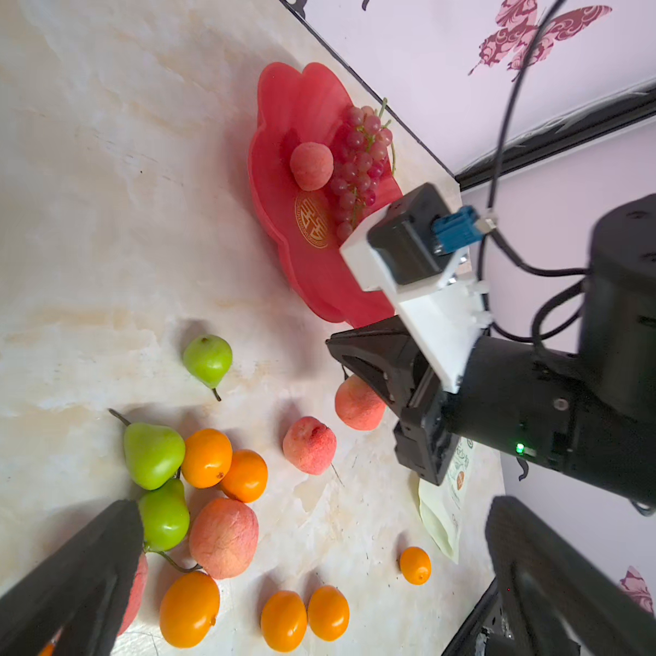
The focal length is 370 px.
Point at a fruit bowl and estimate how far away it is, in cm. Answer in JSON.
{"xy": [303, 101], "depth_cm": 35.6}
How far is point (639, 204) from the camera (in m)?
0.14
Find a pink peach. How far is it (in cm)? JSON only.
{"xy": [311, 443], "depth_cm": 28.3}
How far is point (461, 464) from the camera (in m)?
0.54
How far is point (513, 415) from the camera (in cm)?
18.1
